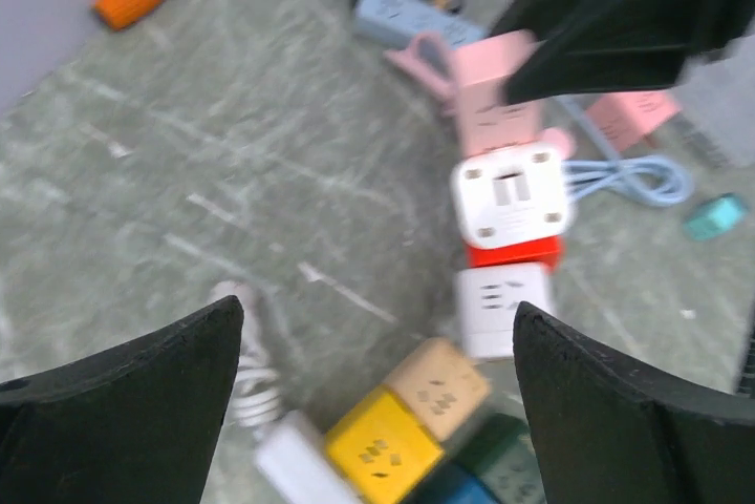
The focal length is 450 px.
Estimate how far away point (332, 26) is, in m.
0.467
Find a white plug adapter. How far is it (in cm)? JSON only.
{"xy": [513, 204], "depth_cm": 27.0}
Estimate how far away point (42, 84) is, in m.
0.384
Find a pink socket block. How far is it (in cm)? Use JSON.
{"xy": [627, 114], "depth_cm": 45.1}
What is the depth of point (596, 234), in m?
0.469
